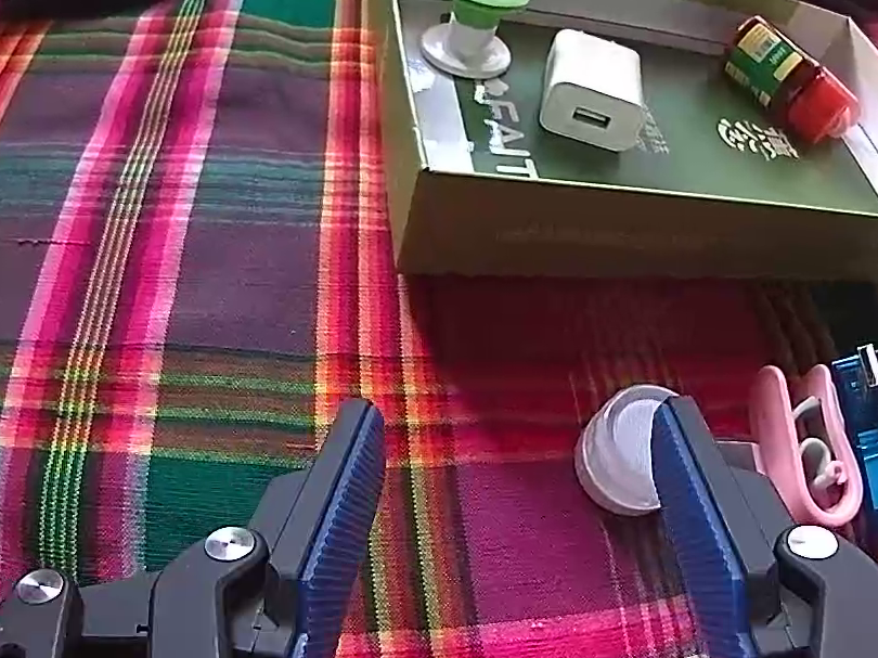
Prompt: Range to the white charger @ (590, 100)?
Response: 0.213 meters

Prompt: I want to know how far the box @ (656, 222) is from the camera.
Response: 0.170 meters

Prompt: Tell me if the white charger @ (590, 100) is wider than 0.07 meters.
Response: Nope

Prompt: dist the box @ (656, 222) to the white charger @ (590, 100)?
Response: 0.061 meters

